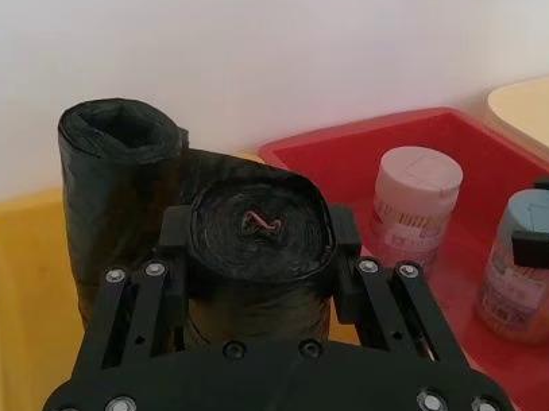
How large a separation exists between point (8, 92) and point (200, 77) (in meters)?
0.111

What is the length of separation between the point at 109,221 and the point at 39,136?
120 mm

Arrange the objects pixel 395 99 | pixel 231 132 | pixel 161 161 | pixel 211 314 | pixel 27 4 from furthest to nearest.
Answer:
pixel 395 99, pixel 231 132, pixel 27 4, pixel 161 161, pixel 211 314

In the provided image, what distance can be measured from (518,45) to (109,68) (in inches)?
14.12

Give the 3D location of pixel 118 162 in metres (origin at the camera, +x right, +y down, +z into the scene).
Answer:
(-0.057, -0.016, 0.190)

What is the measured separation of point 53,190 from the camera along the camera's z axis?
320 millimetres

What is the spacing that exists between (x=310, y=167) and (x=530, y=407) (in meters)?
0.205

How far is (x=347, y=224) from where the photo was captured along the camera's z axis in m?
0.166

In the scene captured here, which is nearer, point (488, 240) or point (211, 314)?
point (211, 314)

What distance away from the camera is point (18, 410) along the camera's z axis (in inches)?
9.42

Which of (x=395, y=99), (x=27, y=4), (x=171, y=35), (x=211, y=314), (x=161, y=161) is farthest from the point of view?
(x=395, y=99)

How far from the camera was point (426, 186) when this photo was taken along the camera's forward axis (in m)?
0.332

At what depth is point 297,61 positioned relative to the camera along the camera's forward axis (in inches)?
14.11

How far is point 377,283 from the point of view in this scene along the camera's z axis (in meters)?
0.150

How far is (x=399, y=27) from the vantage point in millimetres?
391

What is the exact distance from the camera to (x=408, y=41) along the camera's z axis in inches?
15.82

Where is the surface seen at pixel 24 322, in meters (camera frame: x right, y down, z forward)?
(-0.149, 0.070, 0.311)

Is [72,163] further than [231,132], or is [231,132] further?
[231,132]

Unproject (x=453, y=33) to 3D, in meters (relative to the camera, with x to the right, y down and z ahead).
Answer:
(0.142, -0.137, 0.422)

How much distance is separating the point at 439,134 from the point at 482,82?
66 mm

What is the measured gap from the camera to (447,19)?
16.18 inches

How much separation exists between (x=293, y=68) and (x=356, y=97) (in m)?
0.067

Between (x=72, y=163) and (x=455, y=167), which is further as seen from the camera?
(x=455, y=167)
